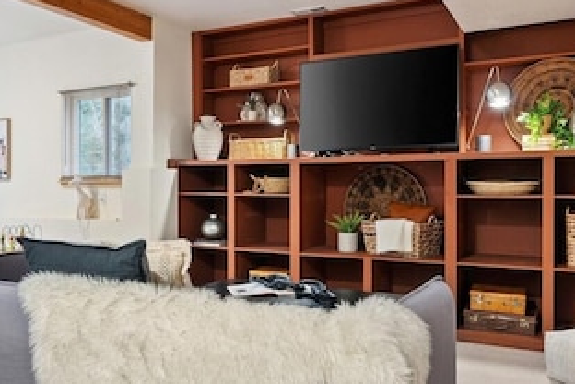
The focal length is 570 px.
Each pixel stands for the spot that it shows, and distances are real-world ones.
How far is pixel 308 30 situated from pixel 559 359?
9.89ft

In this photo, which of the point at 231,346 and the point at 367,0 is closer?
the point at 231,346

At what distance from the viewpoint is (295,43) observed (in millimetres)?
4758

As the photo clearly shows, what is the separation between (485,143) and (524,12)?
87cm

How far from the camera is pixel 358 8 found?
14.4ft

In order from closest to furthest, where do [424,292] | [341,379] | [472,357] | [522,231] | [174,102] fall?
[341,379] → [424,292] → [472,357] → [522,231] → [174,102]

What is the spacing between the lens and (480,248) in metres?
4.13

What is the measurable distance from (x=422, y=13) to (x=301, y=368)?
12.0ft

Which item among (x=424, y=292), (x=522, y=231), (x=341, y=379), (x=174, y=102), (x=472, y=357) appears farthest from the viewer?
(x=174, y=102)

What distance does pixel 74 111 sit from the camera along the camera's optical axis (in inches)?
205

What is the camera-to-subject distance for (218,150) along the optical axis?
4784 mm

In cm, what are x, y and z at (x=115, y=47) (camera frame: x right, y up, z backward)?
(-148, 124, -488)

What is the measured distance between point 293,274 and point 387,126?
4.20 feet

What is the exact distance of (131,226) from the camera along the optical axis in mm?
4660

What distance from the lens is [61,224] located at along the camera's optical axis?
16.4ft

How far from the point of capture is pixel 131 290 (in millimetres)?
1512

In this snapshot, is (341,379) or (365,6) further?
(365,6)

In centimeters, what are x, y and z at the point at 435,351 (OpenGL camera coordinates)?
(38, -41, -146)

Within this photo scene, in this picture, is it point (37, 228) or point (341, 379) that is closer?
point (341, 379)

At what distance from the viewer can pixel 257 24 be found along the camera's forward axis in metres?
4.81

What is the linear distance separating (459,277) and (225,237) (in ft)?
6.21

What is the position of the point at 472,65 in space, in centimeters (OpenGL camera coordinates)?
(129, 88, -403)

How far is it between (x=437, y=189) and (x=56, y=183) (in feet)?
11.2
